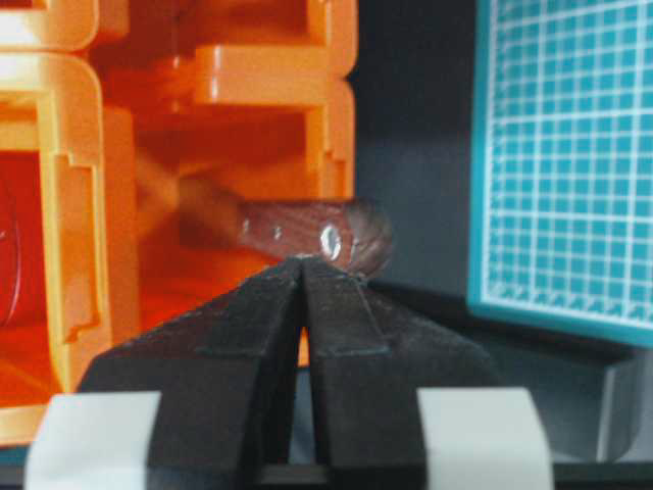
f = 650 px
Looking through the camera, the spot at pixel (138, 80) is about 0.273 metres away.
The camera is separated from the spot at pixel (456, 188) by 0.411 metres.
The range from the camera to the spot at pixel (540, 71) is 0.366 metres.
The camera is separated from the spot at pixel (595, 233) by 0.349 metres.
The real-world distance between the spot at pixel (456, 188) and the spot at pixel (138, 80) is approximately 0.217 metres.
